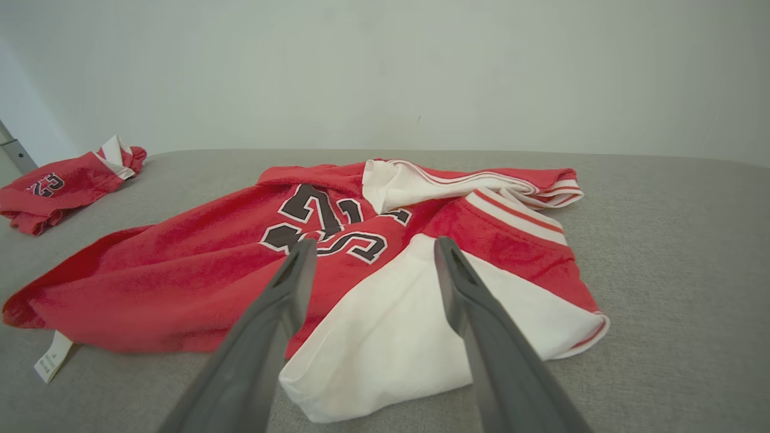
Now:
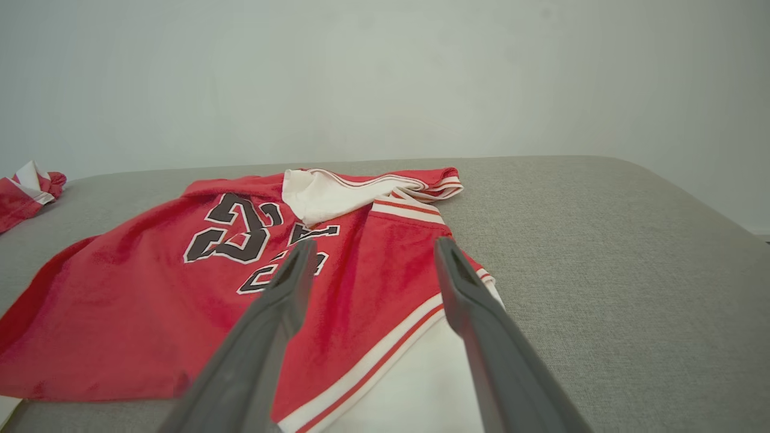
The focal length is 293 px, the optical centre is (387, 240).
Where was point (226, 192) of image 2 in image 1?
[302, 183]
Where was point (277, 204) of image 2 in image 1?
[357, 201]
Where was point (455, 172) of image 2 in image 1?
[572, 174]
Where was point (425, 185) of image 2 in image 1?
[535, 188]
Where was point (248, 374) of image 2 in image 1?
on the gripper
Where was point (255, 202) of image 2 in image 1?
[333, 196]
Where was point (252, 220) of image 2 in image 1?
[327, 217]
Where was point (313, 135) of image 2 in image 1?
[385, 119]
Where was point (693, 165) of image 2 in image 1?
out of view
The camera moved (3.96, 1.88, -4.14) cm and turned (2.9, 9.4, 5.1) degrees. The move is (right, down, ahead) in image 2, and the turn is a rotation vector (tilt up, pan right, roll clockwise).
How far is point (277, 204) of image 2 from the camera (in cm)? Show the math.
Same point in image 1: (357, 201)
Lens distortion: small
Corrected for the turn = (357, 201) rotated by (-2.9, -9.4, -5.1) degrees = (305, 220)
Disparity in x = 305 - 277 = 28 px
Pixels from centre = 305 - 387 = -82 px
Depth = (focal length * move right - pixels from centre * move ahead) / disparity = (293 * 3.96 - (-82) * (-4.14)) / 28 = (1160.28 - 339.48) / 28 = 820.8 / 28 = 29.3 cm
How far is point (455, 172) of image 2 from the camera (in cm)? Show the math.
Same point in image 1: (572, 174)
Lens distortion: small
Corrected for the turn = (572, 174) rotated by (-2.9, -9.4, -5.1) degrees = (504, 181)
Disparity in x = 504 - 455 = 49 px
Pixels from centre = 504 - 387 = 117 px
Depth = (focal length * move right - pixels from centre * move ahead) / disparity = (293 * 3.96 - 117 * (-4.14)) / 49 = (1160.28 - (-484.38)) / 49 = 1644.66 / 49 = 33.6 cm
